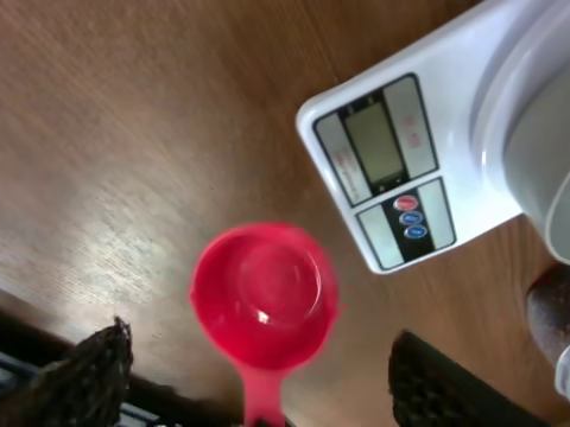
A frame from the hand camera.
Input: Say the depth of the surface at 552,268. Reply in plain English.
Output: The surface at 552,268 is at a depth of 380 mm.
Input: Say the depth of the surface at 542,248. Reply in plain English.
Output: The surface at 542,248 is at a depth of 354 mm.
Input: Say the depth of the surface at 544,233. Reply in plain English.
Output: The surface at 544,233 is at a depth of 184 mm.
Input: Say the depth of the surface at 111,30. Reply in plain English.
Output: The surface at 111,30 is at a depth of 161 mm.
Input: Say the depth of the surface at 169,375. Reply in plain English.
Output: The surface at 169,375 is at a depth of 323 mm.
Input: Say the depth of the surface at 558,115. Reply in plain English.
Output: The surface at 558,115 is at a depth of 175 mm.
